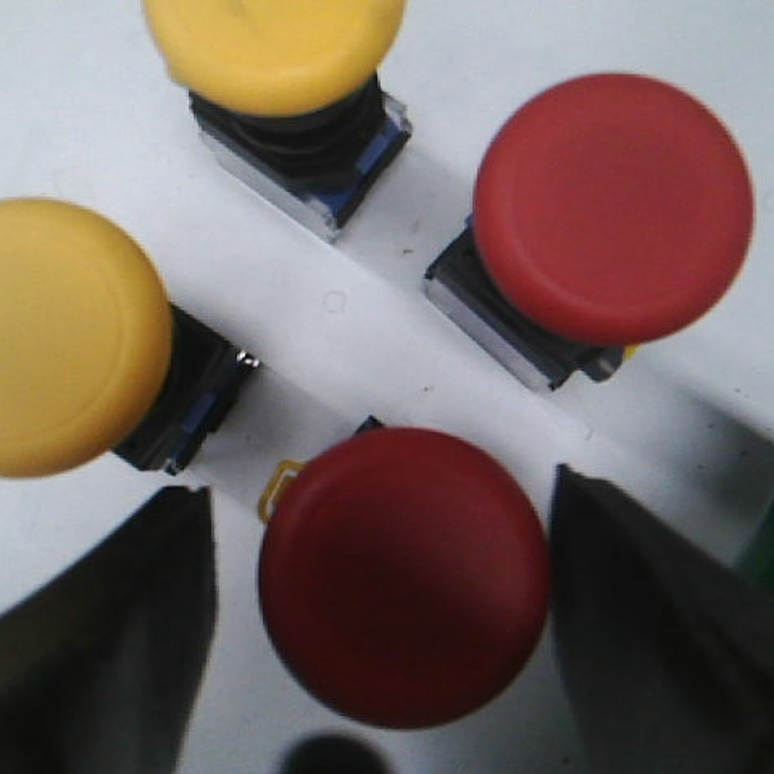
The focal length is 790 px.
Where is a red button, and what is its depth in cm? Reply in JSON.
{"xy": [615, 197], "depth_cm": 10.8}
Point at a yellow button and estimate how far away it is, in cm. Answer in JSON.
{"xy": [28, 334], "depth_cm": 10.6}
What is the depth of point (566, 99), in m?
0.11
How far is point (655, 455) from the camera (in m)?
0.18
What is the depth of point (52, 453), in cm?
10.5
